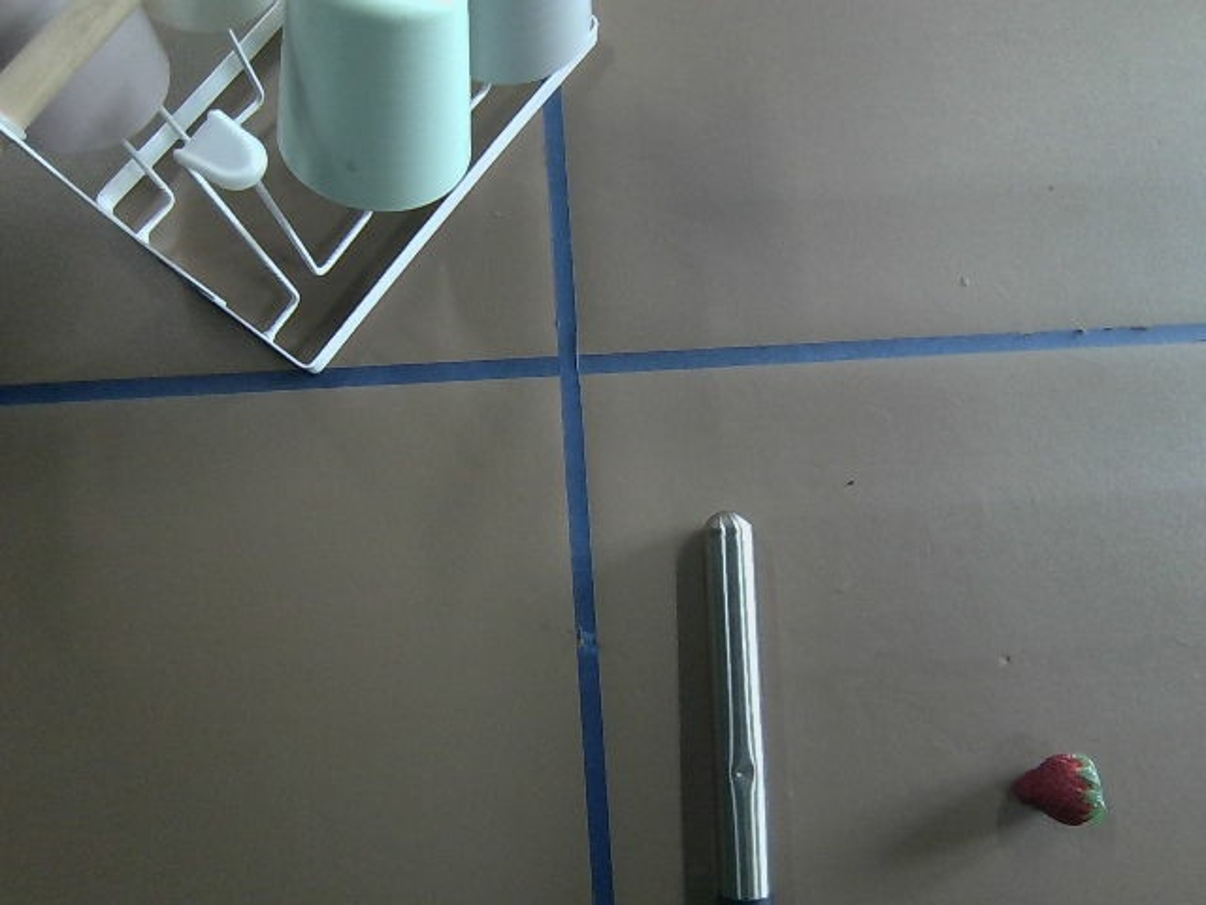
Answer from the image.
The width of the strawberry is 35 mm.
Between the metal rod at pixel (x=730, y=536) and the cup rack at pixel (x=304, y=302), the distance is 233 mm.
